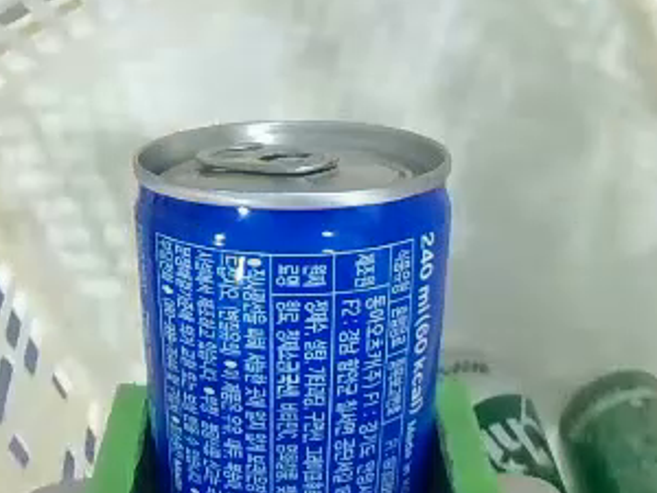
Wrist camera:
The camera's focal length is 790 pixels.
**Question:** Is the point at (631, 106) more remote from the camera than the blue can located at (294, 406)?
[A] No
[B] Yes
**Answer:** [B]

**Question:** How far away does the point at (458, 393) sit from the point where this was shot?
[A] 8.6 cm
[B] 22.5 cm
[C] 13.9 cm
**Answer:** [C]

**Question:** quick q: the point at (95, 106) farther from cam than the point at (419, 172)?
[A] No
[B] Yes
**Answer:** [B]

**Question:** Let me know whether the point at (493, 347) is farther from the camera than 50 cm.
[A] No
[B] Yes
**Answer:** [A]

